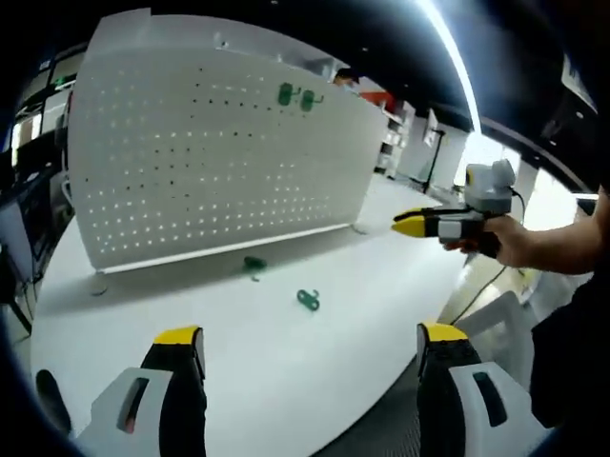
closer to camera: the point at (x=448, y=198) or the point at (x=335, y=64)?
point at (x=335, y=64)

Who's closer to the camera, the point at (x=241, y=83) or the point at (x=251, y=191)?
point at (x=241, y=83)

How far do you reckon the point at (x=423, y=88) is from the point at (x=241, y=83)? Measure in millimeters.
4748

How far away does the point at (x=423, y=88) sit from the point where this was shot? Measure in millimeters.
2988

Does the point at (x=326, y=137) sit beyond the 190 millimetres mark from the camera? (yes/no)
Yes

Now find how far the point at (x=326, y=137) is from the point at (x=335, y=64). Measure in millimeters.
2987

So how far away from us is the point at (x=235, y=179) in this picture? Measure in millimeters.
332

